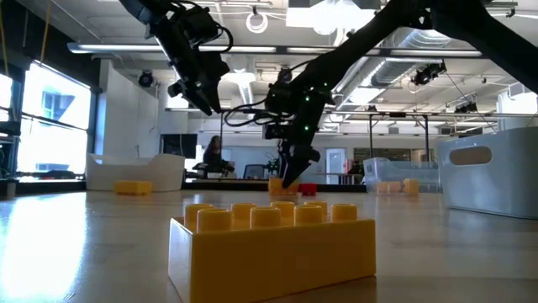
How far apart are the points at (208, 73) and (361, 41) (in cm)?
31.2
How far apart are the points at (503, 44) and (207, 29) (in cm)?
55.4
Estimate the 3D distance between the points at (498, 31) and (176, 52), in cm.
57.8
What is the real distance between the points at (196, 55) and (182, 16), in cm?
8.5
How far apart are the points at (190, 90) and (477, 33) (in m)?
0.568
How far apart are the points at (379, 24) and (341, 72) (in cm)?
11.2
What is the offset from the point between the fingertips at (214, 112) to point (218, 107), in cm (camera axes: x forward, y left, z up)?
-2.2, -1.2, 0.9
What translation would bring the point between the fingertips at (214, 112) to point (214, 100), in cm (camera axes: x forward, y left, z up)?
-3.5, -0.7, 2.2
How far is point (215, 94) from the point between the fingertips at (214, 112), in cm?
5.1
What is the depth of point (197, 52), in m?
0.605
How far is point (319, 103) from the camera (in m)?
0.589
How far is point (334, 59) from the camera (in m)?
0.566
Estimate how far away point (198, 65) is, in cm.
60.4
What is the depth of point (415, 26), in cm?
54.1
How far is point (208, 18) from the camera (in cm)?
61.9
